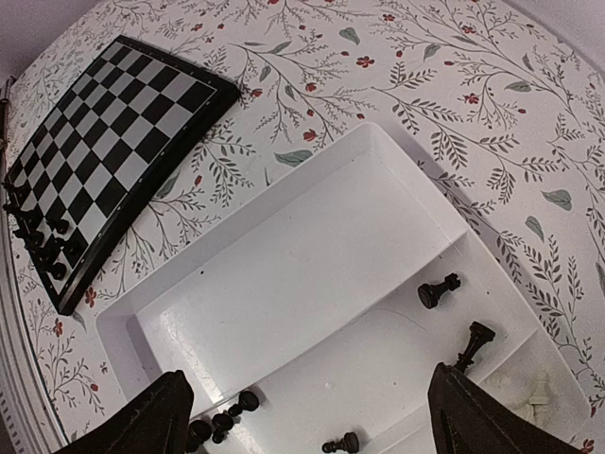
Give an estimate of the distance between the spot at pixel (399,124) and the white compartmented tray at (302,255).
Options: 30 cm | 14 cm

14 cm

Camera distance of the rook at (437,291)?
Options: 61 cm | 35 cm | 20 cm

20 cm

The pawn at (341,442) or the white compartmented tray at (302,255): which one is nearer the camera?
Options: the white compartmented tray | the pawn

the pawn

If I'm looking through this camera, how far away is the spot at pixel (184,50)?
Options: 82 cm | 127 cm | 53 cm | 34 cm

34 cm

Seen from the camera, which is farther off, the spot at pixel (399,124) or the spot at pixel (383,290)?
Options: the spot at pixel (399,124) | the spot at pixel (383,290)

the spot at pixel (399,124)

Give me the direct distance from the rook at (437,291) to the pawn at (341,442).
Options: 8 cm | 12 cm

12 cm

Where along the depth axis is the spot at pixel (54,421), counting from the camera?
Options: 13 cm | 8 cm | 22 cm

22 cm

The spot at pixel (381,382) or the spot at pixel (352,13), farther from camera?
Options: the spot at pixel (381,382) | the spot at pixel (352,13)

the spot at pixel (352,13)

